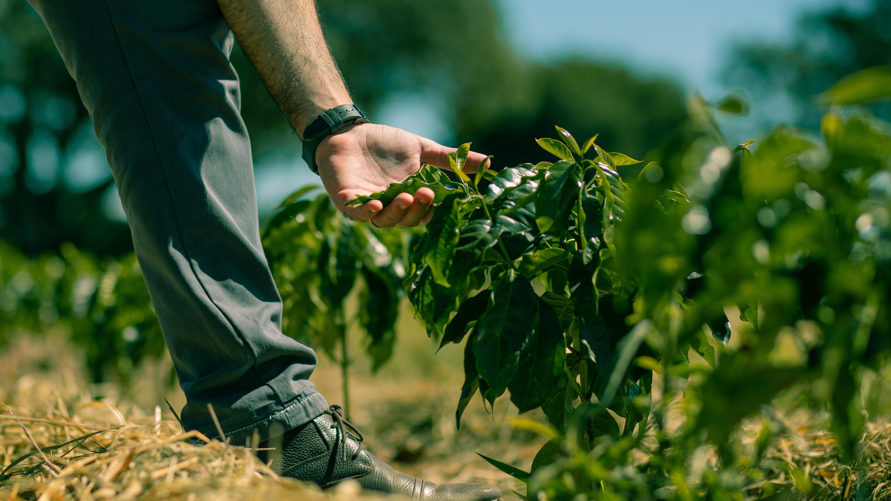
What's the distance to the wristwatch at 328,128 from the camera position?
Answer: roughly 677mm
